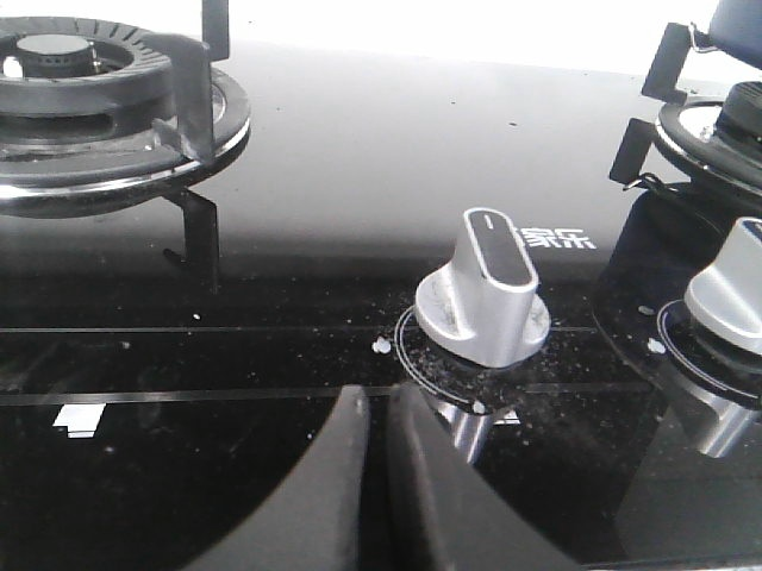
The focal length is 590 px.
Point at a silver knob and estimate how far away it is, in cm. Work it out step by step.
Position in the image: (480, 308)
Endpoints: (456, 353), (523, 245)
Span in the image = √((523 − 456)² + (353 − 245)²) = 127 px
Actual span ≈ 3.7 cm
Depth = focal length × actual span / span in the image = 590 × 3.7 / 127 = 17.2 cm
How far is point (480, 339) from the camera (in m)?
0.165
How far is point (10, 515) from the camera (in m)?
0.130
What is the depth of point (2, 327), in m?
0.179
